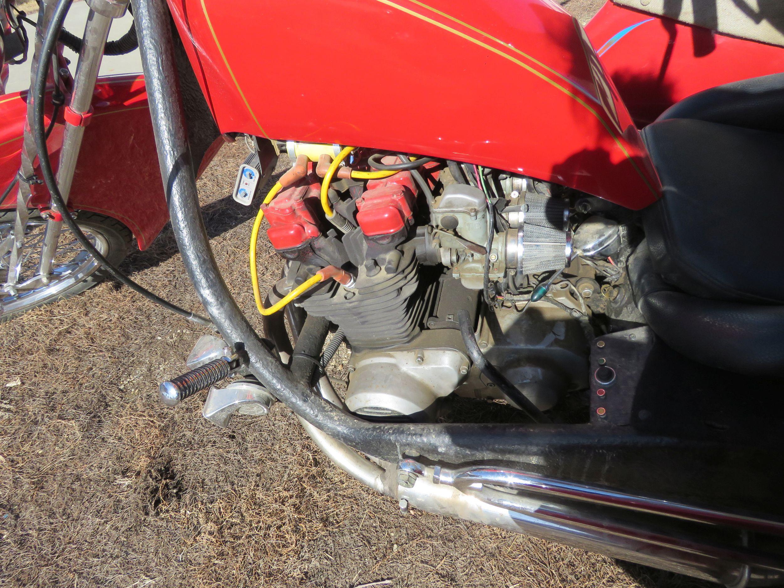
Q1. How far is the carburetor at (510, 245) away from the rubber hose at (494, 371)? Roughly is fine. Tell me briefly.
A1. ~8 inches

Q2. For the log: distance between the footpeg spring at (193, 382) and the black cable at (488, 248)? Roughly is fine. Tell me briefly.
A2. Straight line: 18 inches.

Q3. How far are the yellow spark plug wire at (299, 288) and the point at (194, 238) from each other? Roughly is fine. Tell me briefly.
A3. 7 inches or so.

Q4. Measure the straight-line distance from the point at (238, 487) to the point at (559, 439). Roughly is fine. Tell me briefly.
A4. Somewhere around 29 inches.

Q5. What's the z-distance of the rubber hose at (494, 371) from the camera? Roughly is fine. Tell me briefly.
A5. 35 inches, roughly.

Q6. how far away is the yellow spark plug wire at (299, 288) from the camera in this shot
Roughly is fine. Tell me briefly.
A6. About 35 inches from the camera.

Q7. What is the distance between the camera and the black cable at (488, 248)? Roughly is fine. Tell me briefly.
A7. I'd estimate 34 inches.

